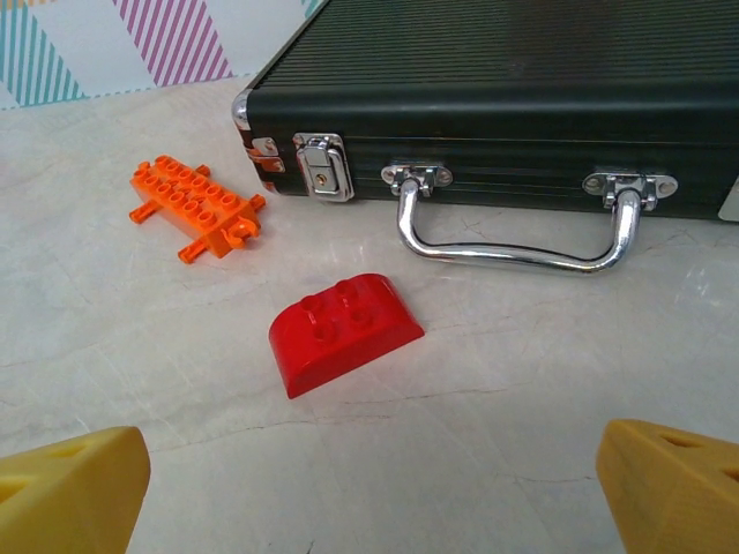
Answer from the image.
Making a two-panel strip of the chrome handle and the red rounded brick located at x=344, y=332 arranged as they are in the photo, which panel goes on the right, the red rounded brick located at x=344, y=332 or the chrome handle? the chrome handle
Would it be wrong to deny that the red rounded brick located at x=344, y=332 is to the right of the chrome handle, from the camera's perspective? no
